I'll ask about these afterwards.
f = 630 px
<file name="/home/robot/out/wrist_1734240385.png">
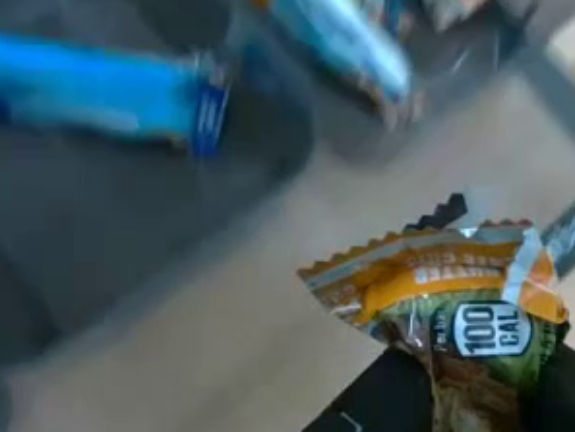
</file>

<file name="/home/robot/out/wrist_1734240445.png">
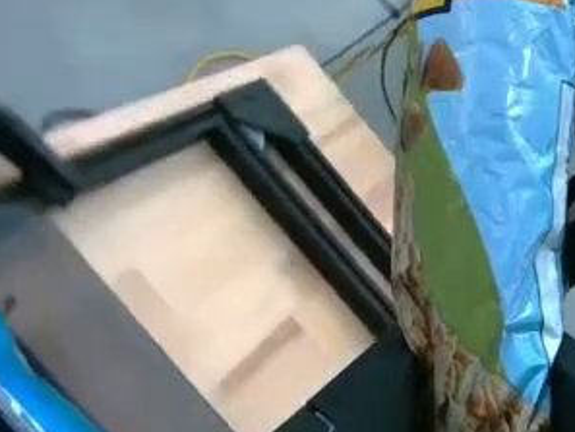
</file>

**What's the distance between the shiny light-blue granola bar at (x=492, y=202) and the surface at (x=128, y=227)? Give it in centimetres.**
Around 35.9 cm.

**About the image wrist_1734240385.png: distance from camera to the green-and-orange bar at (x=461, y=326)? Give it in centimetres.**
Close to 8.6 cm.

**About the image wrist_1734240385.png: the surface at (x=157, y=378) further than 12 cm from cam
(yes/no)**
yes

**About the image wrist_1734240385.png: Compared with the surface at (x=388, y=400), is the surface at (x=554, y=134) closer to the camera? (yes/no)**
no

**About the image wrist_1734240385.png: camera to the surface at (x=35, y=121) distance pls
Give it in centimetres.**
Around 29.8 cm.

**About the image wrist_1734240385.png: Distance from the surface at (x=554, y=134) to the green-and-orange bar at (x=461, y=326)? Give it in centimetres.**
roughly 25.3 cm

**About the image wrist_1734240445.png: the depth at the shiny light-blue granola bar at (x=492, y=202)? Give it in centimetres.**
Roughly 8.3 cm from the viewpoint.

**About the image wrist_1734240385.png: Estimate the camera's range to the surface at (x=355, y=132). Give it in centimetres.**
30.1 cm.

